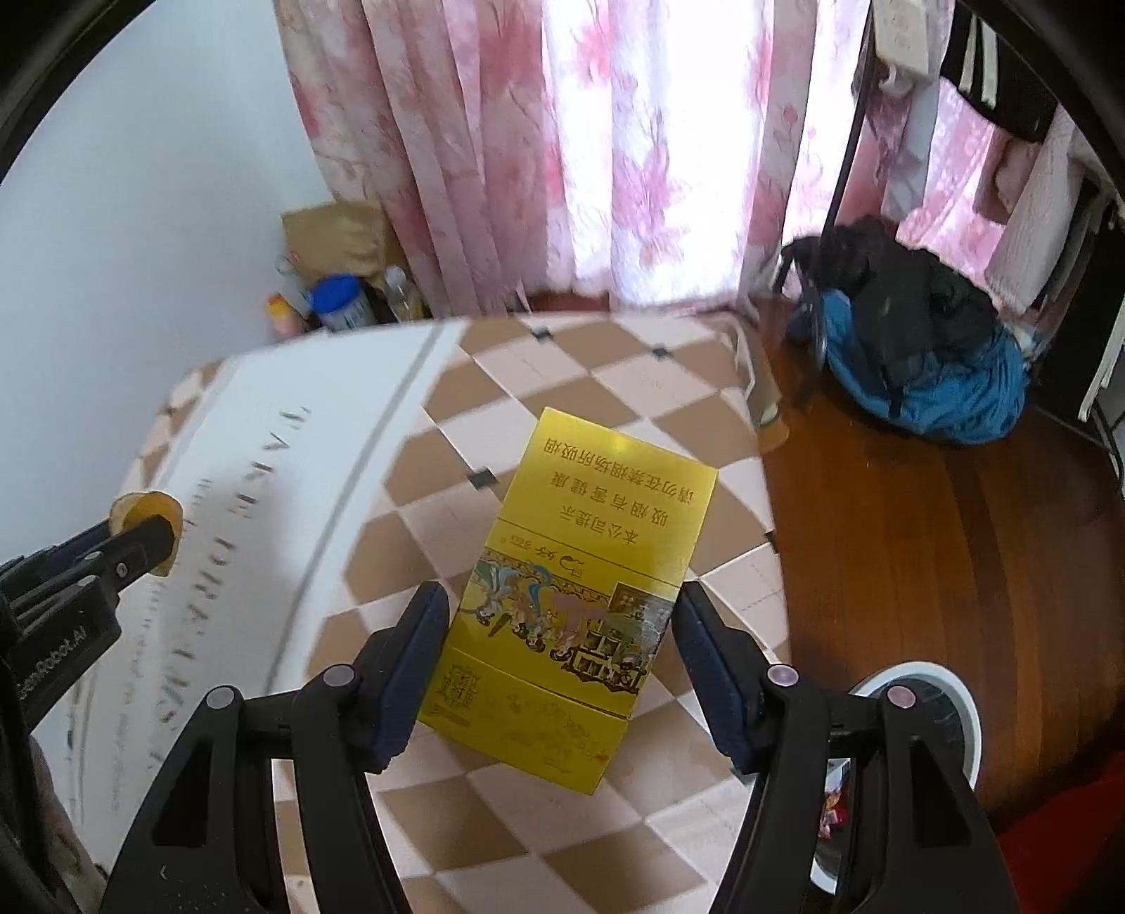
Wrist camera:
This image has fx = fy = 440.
The true width of the yellow cigarette box is 5 centimetres.
The yellow cigarette box sits 10 centimetres from the camera.
